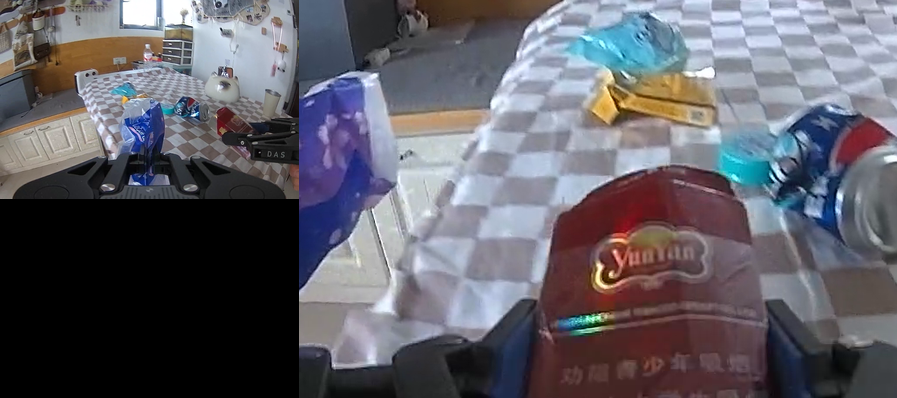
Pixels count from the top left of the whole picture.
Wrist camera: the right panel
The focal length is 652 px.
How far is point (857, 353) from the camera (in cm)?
9.4
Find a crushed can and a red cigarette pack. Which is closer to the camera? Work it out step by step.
Crushed can: pixel (852, 189), depth ≈ 31.6 cm
Red cigarette pack: pixel (656, 324), depth ≈ 11.8 cm
Comparison: 11.8 < 31.6
Answer: red cigarette pack
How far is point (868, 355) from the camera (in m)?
0.092
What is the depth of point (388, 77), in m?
1.366
